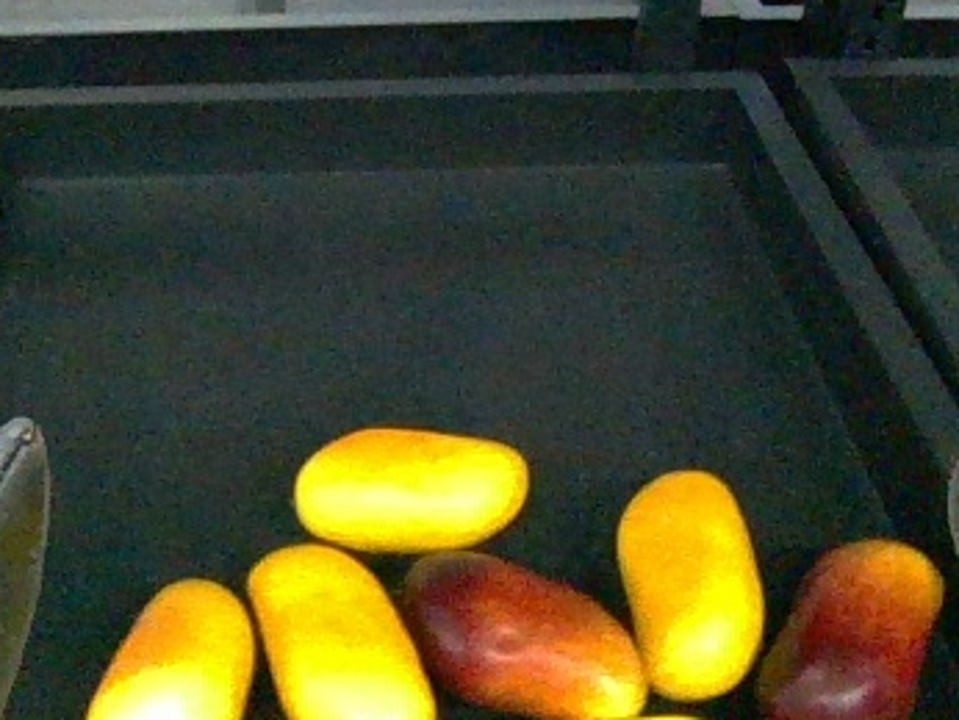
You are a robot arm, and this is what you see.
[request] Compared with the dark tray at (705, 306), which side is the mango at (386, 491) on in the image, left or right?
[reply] Left
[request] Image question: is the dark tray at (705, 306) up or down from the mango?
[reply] Up
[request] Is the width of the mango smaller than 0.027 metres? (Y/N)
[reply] N
